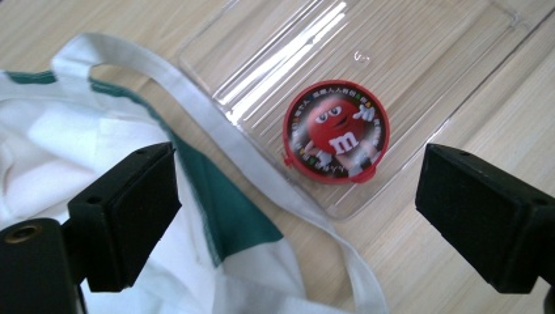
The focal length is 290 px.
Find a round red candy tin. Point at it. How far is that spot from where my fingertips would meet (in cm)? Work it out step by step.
Where the fingertips would meet: at (301, 176), depth ≈ 11.4 cm
Round red candy tin: at (335, 123), depth ≈ 17.2 cm
Forward = object depth - fingertip depth = 17.2 - 11.4 = 5.8 cm
Right of the fingertips ≈ 2.5 cm
Down from the fingertips ≈ -2.8 cm
Straight-line distance = sqrt(forward^2 + right^2 + down^2) = sqrt(5.8^2 + 2.5^2 + (-2.8)^2) = 6.9 cm
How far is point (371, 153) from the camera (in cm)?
16.8
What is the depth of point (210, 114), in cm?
26.3
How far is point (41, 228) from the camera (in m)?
0.062
